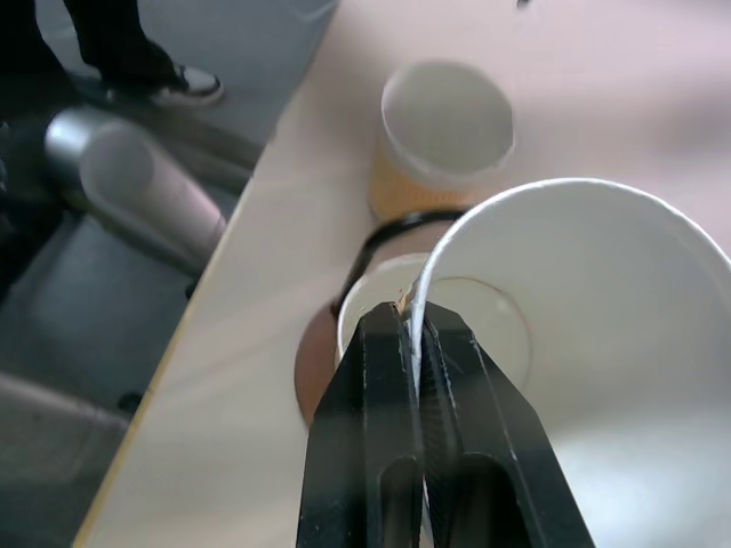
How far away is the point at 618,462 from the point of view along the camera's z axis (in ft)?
0.369

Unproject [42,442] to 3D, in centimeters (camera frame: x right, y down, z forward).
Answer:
(-26.3, 13.8, 37.0)

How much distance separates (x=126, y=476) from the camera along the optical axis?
0.223 metres

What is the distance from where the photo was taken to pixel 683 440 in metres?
0.103

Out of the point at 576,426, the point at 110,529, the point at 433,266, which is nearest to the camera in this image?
the point at 433,266

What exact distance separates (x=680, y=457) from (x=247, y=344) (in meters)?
0.204

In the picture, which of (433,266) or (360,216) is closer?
(433,266)

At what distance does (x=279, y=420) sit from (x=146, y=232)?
0.264 meters

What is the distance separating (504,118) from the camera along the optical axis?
23.0 centimetres

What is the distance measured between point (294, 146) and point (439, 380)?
0.261 meters

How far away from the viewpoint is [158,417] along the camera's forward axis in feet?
0.768

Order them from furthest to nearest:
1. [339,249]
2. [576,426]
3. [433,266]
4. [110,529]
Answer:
[339,249] > [110,529] > [576,426] > [433,266]

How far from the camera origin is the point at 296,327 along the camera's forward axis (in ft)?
0.859

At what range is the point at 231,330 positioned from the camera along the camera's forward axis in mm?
255

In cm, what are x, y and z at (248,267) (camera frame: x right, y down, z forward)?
(-6.6, -0.5, 26.8)

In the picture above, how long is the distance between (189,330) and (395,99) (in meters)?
0.169

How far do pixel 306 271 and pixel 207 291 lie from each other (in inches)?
2.31

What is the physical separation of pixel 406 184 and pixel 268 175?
0.099 meters

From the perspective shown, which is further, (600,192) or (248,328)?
(248,328)

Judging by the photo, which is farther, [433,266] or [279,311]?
[279,311]

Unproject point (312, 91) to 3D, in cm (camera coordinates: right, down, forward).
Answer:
(-3.4, -13.1, 31.9)

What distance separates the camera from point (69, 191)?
348 mm

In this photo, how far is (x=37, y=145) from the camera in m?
0.337
